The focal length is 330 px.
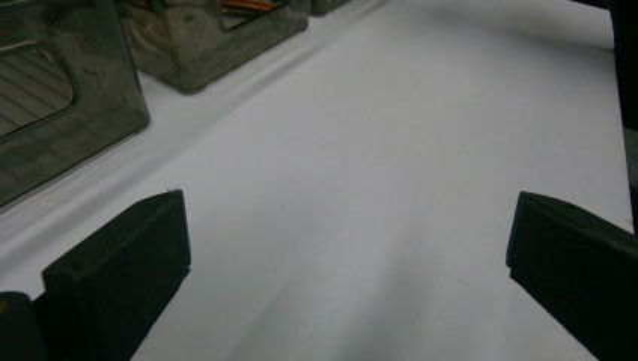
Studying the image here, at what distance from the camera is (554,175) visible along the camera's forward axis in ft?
0.66

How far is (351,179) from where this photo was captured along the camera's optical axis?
0.600ft

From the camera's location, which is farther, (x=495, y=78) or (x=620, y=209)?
(x=495, y=78)

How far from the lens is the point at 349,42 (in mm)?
293

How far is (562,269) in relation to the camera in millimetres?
70

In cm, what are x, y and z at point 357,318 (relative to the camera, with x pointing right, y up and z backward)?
(1.6, -5.6, -13.2)

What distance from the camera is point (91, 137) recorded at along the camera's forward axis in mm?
165

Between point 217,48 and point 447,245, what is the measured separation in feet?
0.61

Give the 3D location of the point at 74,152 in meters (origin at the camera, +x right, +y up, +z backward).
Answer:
(-0.121, 0.014, -0.161)

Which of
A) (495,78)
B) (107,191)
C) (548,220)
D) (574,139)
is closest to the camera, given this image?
(548,220)

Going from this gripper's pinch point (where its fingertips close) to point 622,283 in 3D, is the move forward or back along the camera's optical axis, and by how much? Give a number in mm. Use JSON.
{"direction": "back", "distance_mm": 54}

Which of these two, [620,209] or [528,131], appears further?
[528,131]

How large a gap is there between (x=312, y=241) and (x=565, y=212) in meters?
0.10

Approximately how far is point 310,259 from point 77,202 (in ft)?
0.38

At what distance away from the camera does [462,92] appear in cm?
25.8

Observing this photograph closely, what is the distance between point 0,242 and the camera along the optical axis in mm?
138

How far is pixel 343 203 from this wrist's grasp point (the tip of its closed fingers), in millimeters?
58

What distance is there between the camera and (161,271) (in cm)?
7.4

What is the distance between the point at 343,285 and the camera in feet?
0.46

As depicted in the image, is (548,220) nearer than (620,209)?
Yes

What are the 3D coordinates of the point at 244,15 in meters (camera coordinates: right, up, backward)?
(-0.071, 0.157, -0.308)

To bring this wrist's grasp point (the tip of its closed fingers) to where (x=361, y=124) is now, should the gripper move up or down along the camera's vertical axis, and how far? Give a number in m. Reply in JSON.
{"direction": "up", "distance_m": 0.045}

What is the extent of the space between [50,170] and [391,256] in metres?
0.17

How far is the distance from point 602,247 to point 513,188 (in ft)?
0.47

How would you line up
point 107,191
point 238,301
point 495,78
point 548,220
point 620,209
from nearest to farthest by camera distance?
1. point 548,220
2. point 238,301
3. point 107,191
4. point 620,209
5. point 495,78

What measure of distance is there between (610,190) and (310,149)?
184 millimetres

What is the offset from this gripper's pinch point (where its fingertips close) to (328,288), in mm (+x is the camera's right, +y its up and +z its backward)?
(-5, -39, -26)
